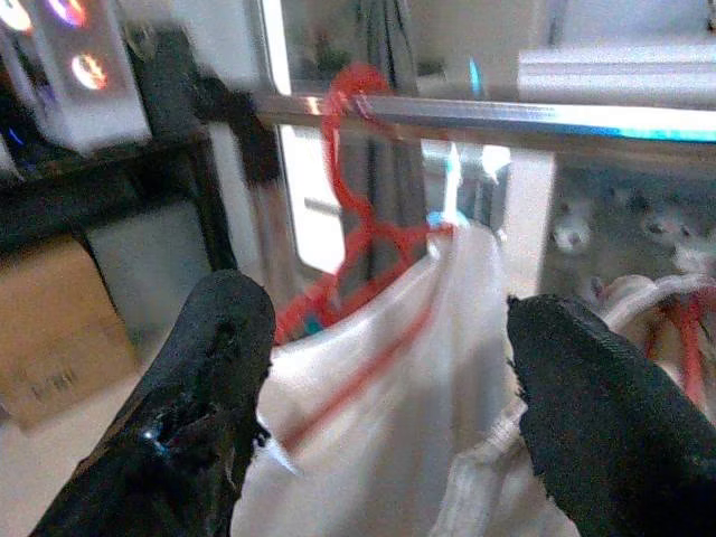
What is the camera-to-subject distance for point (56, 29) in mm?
953

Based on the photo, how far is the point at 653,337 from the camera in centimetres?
13.6

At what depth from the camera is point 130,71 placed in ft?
3.498

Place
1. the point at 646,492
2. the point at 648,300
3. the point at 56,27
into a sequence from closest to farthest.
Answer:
1. the point at 646,492
2. the point at 648,300
3. the point at 56,27

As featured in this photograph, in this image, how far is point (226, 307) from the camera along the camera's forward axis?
0.085 meters

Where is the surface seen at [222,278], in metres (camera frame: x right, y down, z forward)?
(-0.028, 0.003, 0.094)

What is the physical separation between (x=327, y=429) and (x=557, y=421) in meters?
0.160

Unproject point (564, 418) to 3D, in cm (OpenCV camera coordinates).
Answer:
(3.7, 2.7, 7.9)

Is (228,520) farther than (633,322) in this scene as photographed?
No

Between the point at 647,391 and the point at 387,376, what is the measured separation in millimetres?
201

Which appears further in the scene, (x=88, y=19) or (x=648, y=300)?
(x=88, y=19)

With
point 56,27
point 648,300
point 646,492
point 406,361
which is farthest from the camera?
point 56,27

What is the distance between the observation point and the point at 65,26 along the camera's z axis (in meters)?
0.961

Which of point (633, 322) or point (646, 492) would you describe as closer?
point (646, 492)

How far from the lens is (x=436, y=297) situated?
0.952ft

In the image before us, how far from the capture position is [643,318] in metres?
0.136

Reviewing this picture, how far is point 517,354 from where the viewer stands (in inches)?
3.99

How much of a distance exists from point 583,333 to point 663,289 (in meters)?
0.076

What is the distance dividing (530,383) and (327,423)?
0.148 meters

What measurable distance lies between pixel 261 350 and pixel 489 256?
0.239 meters

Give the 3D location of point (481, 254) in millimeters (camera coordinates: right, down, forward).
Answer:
(83, -7, 299)

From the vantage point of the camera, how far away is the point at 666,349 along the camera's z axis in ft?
0.441
